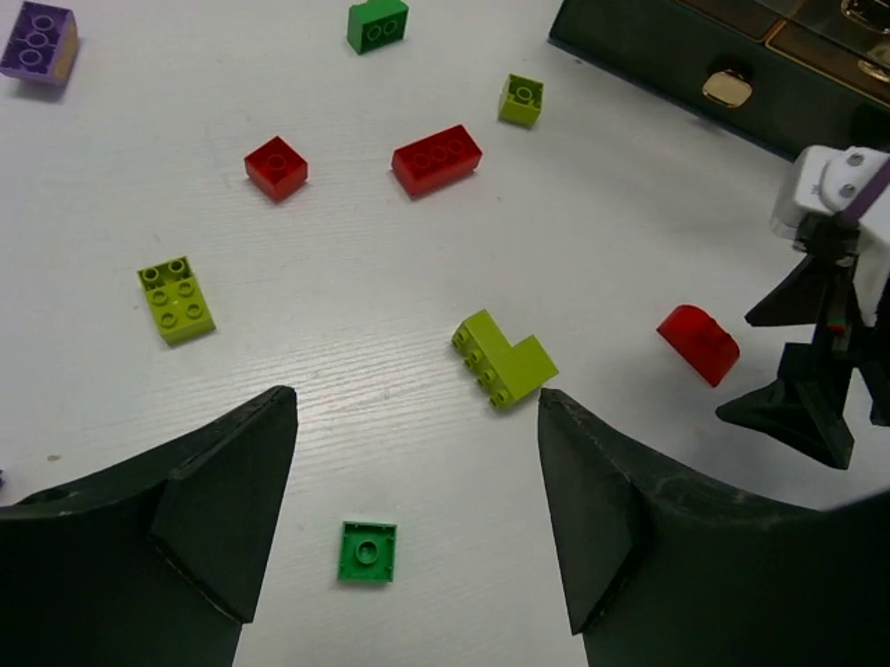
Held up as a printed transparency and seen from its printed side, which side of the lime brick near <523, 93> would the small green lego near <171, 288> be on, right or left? left
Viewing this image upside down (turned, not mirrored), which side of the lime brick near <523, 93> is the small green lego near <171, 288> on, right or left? right
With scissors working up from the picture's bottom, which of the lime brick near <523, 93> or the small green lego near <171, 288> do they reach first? the small green lego
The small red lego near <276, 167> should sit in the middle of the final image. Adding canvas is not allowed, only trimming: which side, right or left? right
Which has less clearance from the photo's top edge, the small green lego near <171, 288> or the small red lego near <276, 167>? the small red lego
